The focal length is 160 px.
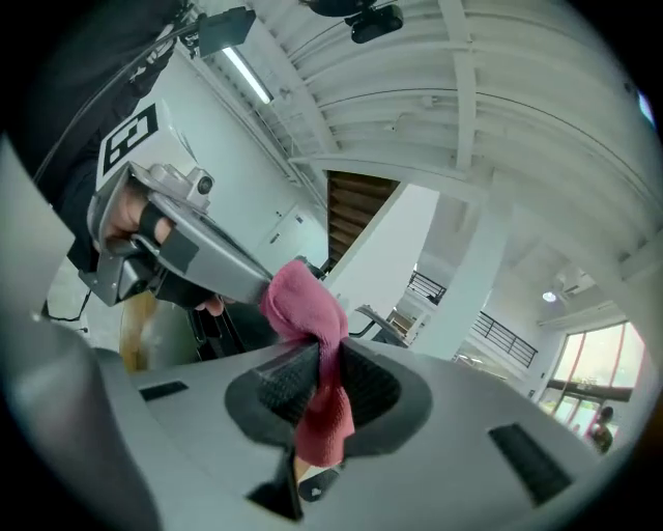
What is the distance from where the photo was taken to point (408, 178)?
4.697ft

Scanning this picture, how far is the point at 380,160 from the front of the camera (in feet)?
4.89

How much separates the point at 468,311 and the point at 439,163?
1.30 meters

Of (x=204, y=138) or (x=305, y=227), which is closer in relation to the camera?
(x=204, y=138)

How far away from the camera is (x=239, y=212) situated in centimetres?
303.7

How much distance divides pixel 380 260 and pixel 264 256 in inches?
125.02

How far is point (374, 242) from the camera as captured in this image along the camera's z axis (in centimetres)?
154.9

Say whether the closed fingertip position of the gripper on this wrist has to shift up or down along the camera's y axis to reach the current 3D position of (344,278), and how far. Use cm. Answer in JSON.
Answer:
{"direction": "down", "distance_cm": 9.4}

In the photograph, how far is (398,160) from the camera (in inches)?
54.22

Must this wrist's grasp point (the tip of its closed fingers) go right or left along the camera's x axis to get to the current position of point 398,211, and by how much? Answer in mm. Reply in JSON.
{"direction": "right", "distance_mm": 764}

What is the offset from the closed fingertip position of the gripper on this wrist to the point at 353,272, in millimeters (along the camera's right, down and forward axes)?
(249, 39, 1440)

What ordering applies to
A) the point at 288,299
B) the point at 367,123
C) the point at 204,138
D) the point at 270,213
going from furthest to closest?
the point at 270,213 → the point at 204,138 → the point at 367,123 → the point at 288,299

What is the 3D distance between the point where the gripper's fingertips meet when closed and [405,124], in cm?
189.5

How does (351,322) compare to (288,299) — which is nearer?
(288,299)

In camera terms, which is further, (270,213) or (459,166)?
(270,213)

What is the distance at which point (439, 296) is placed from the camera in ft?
18.30

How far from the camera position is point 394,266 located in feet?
8.00

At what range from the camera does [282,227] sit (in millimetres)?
3939

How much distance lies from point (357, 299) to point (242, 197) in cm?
303.5

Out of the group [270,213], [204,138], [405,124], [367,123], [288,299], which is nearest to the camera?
[288,299]

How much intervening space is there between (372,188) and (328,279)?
1469mm

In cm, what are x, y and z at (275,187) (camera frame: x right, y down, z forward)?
(-124.8, -173.9, 328.5)

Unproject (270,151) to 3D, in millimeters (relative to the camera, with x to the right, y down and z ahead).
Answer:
(-1123, -2131, 2536)

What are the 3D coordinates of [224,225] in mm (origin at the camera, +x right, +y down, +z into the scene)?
(-2249, -801, 2941)

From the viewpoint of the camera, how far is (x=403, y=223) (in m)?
1.87

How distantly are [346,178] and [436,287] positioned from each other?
233.04 inches

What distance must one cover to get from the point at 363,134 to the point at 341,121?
0.33 m
